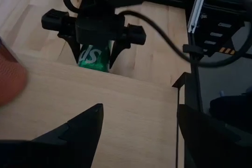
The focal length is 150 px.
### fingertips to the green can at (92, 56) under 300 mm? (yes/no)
yes

